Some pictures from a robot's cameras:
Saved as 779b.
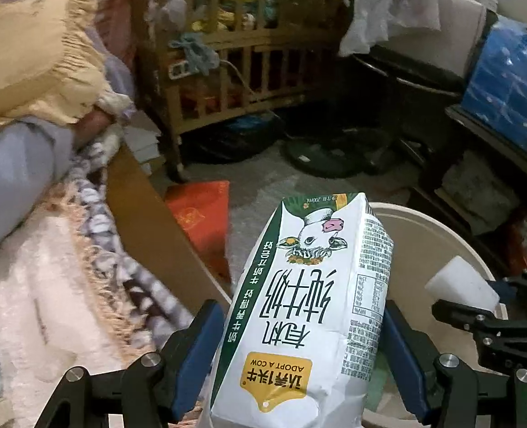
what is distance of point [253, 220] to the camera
It's roughly 94.8 cm from the lens.
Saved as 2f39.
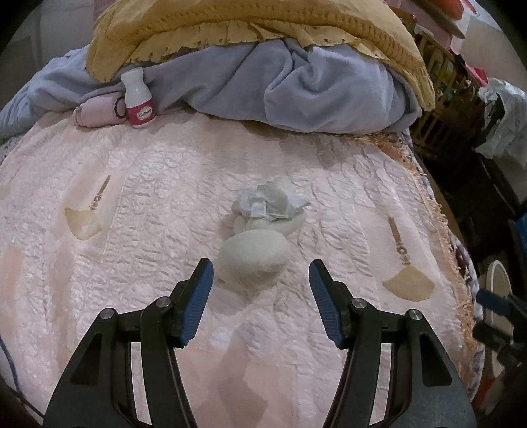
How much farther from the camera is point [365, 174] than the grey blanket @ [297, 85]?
Point [365, 174] is 4.9 cm farther back.
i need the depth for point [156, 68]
It's roughly 22.5 cm from the lens.
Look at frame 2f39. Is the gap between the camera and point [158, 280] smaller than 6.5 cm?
no
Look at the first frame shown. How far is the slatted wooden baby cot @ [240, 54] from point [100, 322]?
I get 95.1 cm.
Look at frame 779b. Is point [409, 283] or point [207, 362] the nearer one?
That would be point [207, 362].
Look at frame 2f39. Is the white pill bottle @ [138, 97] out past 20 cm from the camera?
yes
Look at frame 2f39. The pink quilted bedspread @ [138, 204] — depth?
Estimated at 20.4 cm.
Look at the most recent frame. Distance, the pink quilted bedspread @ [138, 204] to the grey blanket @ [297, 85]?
The distance is about 22.8 cm.
